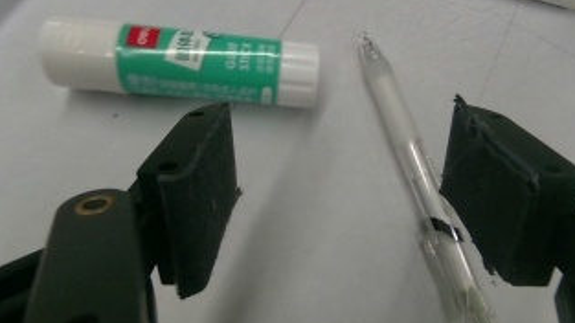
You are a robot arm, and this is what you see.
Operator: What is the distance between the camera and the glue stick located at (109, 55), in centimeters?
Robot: 13.7 centimeters
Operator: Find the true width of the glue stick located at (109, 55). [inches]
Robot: 0.9 inches
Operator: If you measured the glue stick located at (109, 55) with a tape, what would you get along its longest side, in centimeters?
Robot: 9.5 centimeters
